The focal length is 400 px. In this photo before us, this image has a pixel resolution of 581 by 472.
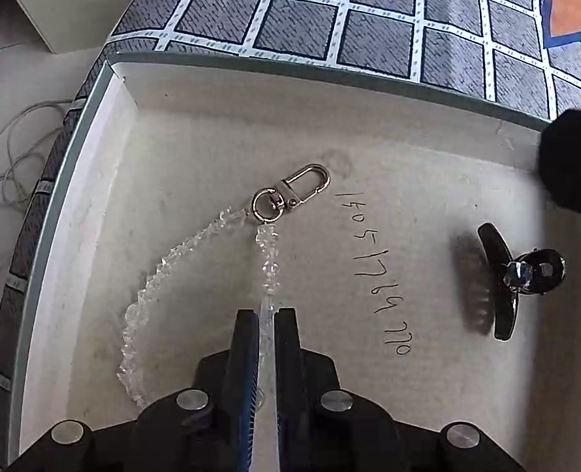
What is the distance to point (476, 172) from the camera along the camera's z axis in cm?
15.6

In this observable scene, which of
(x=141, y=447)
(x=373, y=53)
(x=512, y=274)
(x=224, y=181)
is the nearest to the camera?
(x=141, y=447)

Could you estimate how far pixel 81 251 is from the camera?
5.37 inches

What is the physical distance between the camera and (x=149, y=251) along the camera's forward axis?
145mm

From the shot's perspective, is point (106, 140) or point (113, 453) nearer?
point (113, 453)

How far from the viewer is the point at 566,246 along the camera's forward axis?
15.0 cm

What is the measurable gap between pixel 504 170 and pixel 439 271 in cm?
5.7

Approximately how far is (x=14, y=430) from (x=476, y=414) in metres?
0.17

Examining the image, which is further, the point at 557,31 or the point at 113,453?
the point at 557,31

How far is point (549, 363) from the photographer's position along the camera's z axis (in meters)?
0.14

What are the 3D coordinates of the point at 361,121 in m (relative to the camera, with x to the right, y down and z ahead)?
(0.028, -0.044, 0.150)

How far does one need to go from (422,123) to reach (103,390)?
0.16 meters

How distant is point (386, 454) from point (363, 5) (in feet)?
0.65

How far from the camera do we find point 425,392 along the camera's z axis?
0.14 m

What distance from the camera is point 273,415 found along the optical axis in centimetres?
13.3

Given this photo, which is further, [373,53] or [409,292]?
[373,53]

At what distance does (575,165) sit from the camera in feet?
0.20

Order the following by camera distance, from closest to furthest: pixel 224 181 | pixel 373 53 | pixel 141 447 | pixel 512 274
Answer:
pixel 141 447, pixel 512 274, pixel 224 181, pixel 373 53

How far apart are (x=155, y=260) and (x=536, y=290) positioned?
0.471 ft

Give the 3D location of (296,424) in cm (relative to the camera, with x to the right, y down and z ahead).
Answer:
(0.2, 3.9, 7.7)

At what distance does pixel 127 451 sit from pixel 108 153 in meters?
0.12

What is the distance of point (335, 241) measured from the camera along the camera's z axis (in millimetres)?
147

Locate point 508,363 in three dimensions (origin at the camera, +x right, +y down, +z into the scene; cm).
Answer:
(8.7, 5.1, 13.8)
